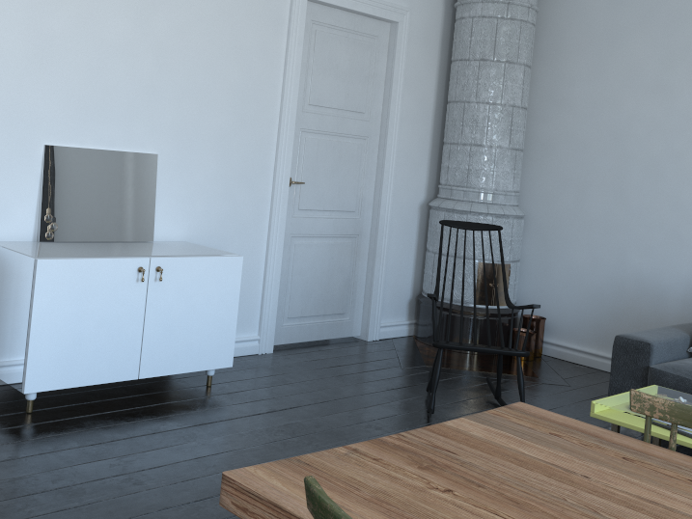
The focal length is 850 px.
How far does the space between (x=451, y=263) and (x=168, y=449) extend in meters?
3.07

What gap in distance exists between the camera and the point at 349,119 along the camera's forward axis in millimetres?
5987

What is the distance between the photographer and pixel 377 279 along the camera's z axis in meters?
6.34

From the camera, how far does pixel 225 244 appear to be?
530 cm

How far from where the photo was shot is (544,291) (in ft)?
21.5

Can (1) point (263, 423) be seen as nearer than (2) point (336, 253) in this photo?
Yes

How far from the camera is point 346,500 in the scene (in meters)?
1.59

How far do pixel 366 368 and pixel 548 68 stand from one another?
274 cm

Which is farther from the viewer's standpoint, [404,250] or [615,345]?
[404,250]

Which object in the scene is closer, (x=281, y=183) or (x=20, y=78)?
(x=20, y=78)

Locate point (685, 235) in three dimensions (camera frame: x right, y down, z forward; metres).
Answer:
(2.27, -0.17, 5.81)

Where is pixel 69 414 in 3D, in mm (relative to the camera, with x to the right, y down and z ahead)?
(-1302, 721, 4068)

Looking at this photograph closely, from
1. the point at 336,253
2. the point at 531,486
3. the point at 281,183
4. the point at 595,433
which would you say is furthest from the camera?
the point at 336,253

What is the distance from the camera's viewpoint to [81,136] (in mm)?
4472

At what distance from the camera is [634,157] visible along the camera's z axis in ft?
19.8

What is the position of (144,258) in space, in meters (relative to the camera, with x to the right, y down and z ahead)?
(-1.01, -0.01, 4.23)

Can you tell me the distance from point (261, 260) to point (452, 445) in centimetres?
366

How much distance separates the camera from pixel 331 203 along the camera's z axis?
19.6 feet

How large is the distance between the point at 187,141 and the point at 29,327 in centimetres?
157

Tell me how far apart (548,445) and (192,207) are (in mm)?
3405

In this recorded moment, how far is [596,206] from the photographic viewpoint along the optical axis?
6238 mm

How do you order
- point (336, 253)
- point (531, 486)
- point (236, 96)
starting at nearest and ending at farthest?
point (531, 486), point (236, 96), point (336, 253)

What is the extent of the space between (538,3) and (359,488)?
18.4ft
